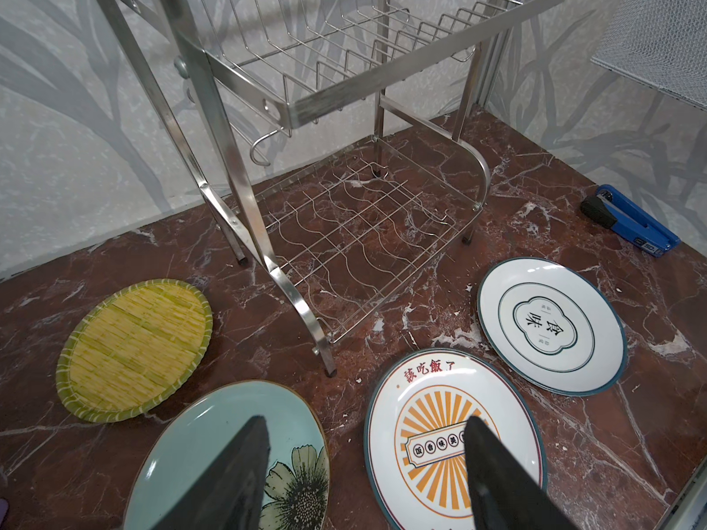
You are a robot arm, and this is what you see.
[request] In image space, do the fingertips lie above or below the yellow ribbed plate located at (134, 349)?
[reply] The fingertips appear below the yellow ribbed plate located at (134, 349) in the picture.
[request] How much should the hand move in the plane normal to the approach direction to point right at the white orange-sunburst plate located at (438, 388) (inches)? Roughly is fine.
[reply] To center the white orange-sunburst plate located at (438, 388) on the tool axis, the gripper moves 4 inches right and 8 inches down.
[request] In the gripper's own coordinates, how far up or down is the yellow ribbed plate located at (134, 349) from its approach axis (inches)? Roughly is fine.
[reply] The up/down offset of the yellow ribbed plate located at (134, 349) from the tool axis, in the gripper frame, is 7 inches down.
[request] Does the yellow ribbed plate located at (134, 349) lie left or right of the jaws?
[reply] The answer is left.
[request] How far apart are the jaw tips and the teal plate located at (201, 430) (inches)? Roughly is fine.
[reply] Around 13 inches to the teal plate located at (201, 430).
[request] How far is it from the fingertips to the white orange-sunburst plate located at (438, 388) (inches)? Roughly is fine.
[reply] 12 inches, roughly.
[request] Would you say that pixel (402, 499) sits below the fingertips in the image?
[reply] Yes.
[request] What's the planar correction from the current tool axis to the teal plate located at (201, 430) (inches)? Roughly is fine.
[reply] To line the gripper up with the teal plate located at (201, 430) in its own frame, it should move 7 inches left and 9 inches down.
